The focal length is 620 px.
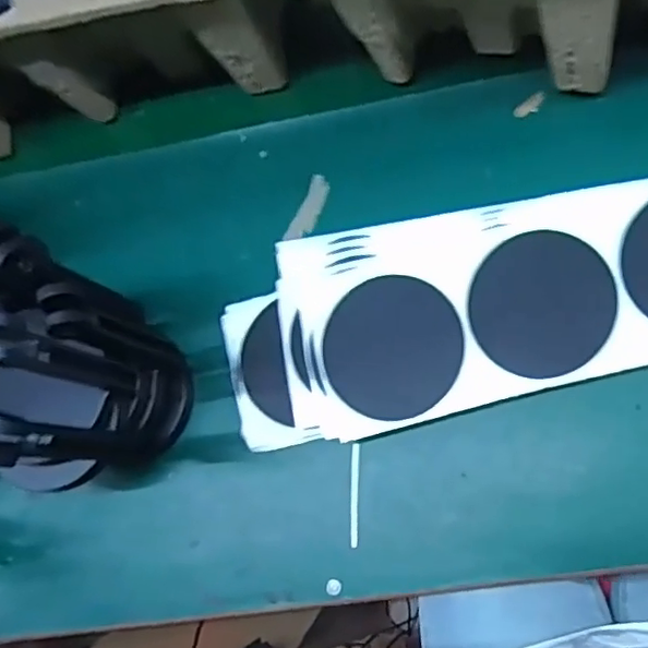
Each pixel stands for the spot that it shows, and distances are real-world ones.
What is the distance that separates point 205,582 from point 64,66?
36.0 cm

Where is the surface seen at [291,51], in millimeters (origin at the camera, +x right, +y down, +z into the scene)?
(-13, -200, 541)

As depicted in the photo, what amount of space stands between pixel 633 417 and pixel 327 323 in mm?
212

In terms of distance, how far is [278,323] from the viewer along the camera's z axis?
454 millimetres

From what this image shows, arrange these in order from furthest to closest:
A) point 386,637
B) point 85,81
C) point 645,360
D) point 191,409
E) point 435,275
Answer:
point 386,637, point 85,81, point 191,409, point 435,275, point 645,360

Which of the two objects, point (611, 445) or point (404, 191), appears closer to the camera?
point (611, 445)

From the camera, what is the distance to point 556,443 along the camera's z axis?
1.206 ft

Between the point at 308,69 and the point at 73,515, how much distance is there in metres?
0.37

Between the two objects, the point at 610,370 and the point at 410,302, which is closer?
the point at 610,370

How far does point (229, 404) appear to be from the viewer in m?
0.47

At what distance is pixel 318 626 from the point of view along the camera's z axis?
2.967 feet

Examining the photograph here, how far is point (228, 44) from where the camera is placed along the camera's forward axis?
0.49 meters

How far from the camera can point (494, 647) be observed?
19.00 inches

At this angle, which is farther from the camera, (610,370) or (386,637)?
(386,637)

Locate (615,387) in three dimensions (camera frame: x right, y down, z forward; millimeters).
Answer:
(187, 40, 365)

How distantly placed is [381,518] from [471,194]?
0.857 feet

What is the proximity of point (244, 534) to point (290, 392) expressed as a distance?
10.3 centimetres

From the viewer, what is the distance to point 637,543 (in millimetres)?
357

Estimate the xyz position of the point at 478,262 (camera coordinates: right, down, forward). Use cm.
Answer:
(10.5, -3.8, 41.0)

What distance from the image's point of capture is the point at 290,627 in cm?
77.5

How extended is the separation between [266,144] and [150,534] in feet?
0.97

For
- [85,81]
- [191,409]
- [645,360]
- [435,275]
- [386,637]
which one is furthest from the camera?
[386,637]

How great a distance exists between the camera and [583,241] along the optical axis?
0.39 meters
